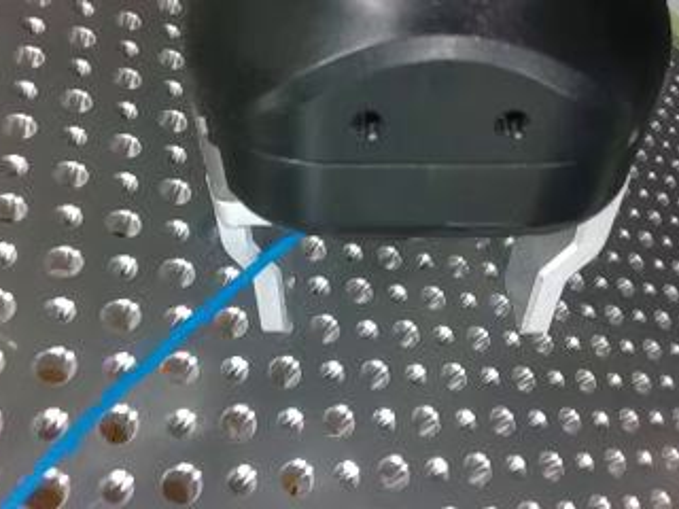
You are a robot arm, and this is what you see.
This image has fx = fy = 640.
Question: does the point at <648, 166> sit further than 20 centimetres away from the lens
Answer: Yes.

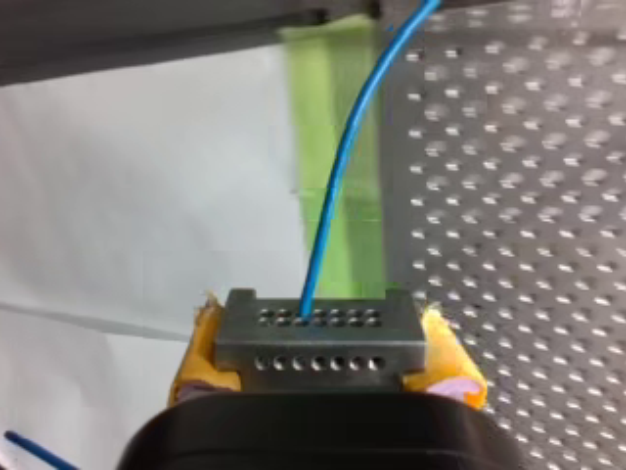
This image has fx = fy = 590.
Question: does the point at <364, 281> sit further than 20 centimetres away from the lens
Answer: Yes.

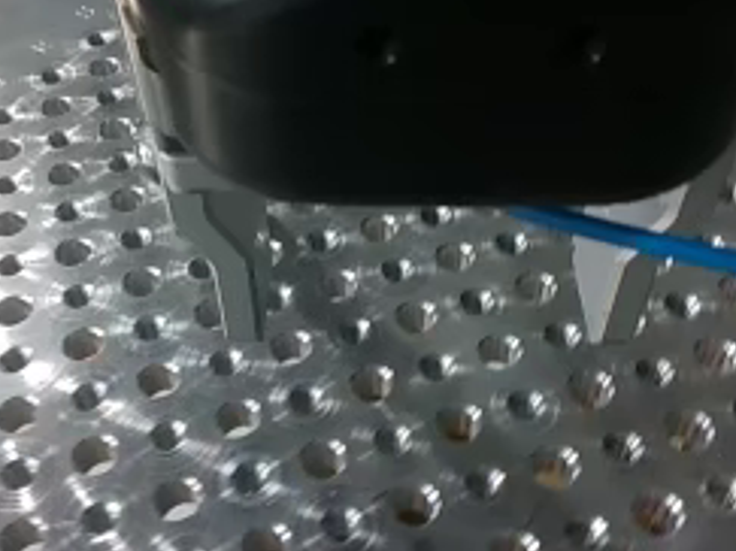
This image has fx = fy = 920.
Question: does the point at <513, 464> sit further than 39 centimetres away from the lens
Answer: No.

